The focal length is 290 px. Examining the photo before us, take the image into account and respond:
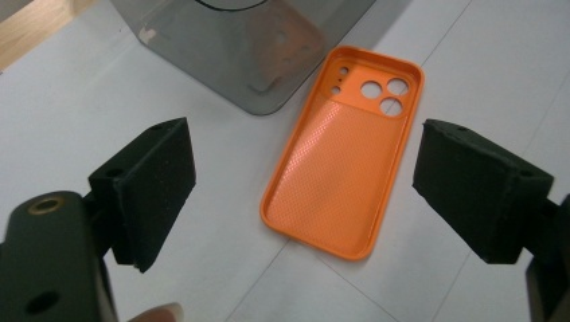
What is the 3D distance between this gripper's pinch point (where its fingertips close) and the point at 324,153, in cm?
10.3

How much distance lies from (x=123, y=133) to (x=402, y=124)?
0.703 ft

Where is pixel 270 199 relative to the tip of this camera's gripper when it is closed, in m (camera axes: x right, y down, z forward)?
(-0.014, 0.031, 0.089)

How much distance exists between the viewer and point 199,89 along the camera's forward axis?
241 millimetres

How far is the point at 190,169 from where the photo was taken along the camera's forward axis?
0.102m

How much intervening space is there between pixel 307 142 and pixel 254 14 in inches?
3.87

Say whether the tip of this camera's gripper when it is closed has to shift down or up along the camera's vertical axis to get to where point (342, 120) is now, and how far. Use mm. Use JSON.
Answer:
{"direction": "up", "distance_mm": 26}

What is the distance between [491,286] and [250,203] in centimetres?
15.3

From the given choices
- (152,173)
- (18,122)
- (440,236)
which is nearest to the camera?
(152,173)

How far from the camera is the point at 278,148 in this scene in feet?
0.701

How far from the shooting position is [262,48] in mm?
163

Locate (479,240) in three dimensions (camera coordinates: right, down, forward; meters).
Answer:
(0.052, 0.021, 0.077)

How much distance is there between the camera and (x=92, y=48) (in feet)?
0.880

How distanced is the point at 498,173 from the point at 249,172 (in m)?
0.158

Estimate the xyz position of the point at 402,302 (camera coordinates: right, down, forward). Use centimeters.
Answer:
(6.8, 8.2, 16.8)

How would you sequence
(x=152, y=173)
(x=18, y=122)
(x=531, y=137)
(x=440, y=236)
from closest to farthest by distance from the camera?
(x=152, y=173) < (x=440, y=236) < (x=531, y=137) < (x=18, y=122)

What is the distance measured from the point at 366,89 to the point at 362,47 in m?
0.042

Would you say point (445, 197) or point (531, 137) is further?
point (531, 137)

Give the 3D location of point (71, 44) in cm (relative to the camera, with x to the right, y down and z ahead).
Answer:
(-20.0, -10.9, 27.2)

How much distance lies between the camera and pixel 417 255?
0.178m

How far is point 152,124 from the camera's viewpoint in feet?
0.756

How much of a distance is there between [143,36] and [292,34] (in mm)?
143

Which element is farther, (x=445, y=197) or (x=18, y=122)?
(x=18, y=122)

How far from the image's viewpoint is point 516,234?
72 mm

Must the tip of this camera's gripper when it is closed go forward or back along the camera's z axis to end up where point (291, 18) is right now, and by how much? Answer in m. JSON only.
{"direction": "forward", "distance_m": 0.054}

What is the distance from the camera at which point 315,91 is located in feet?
0.725
